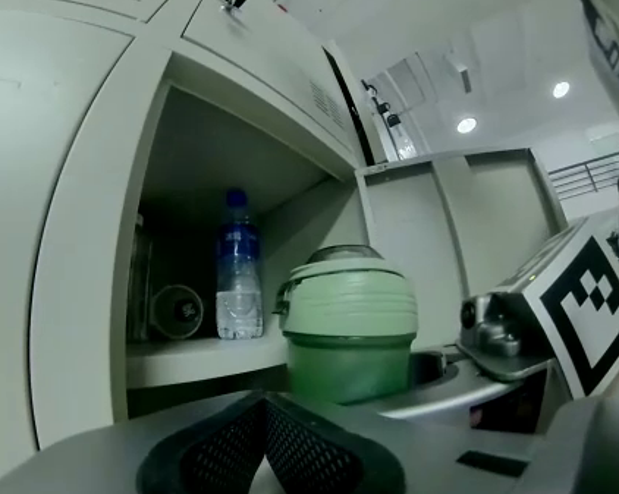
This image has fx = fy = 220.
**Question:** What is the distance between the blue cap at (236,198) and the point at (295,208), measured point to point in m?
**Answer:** 0.103 meters

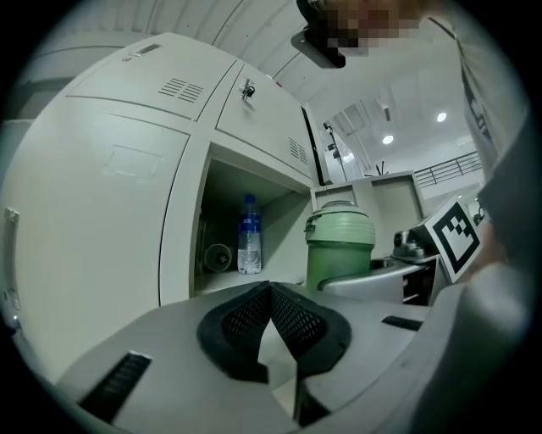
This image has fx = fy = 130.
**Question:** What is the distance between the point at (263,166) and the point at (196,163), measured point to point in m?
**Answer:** 0.114 meters

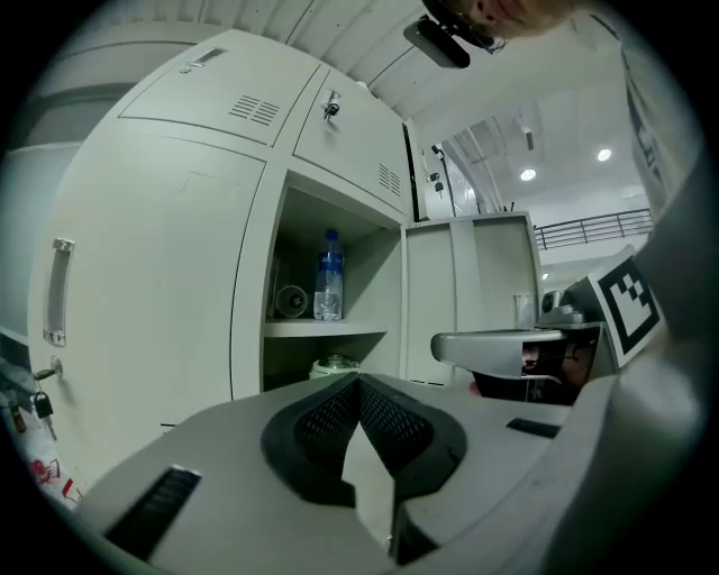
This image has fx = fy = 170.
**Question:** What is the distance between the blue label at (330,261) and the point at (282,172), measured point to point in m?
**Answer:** 0.228 meters

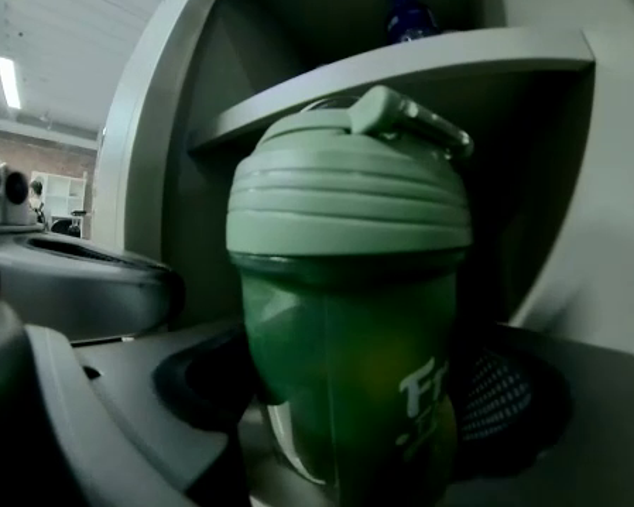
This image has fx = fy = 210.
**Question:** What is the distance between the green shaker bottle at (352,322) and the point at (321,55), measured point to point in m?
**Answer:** 0.420 meters

